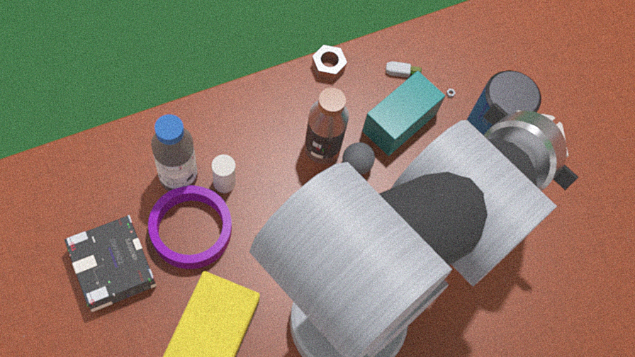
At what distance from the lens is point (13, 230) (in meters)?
0.911

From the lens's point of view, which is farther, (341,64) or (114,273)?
(341,64)

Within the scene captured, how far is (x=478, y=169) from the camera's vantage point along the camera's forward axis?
2.142 ft

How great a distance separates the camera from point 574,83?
3.465 feet

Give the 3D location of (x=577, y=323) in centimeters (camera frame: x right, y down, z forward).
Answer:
(30.6, 17.0, 92.4)

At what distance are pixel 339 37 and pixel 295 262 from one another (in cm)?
156.4

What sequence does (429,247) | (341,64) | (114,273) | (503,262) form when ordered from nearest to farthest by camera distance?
(429,247)
(114,273)
(503,262)
(341,64)

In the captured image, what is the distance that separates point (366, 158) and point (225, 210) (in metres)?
0.180

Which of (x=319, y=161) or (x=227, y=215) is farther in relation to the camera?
(x=319, y=161)

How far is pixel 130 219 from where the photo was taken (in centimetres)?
89.7

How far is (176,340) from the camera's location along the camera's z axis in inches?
33.38

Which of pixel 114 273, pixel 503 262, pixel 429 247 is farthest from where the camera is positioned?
pixel 503 262

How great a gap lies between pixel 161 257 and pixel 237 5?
1265 millimetres

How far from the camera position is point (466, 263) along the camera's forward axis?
2.164ft

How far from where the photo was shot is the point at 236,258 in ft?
3.020

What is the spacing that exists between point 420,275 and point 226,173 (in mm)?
426

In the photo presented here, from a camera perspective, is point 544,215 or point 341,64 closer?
point 544,215

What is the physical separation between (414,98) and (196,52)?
1122 millimetres

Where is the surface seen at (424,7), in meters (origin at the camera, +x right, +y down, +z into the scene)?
(0.285, -0.457, 2.099)

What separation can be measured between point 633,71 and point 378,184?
399 millimetres

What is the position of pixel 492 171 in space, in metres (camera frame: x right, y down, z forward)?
(0.146, -0.006, 0.654)

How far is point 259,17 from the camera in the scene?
204.2 centimetres

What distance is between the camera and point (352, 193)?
0.546 metres
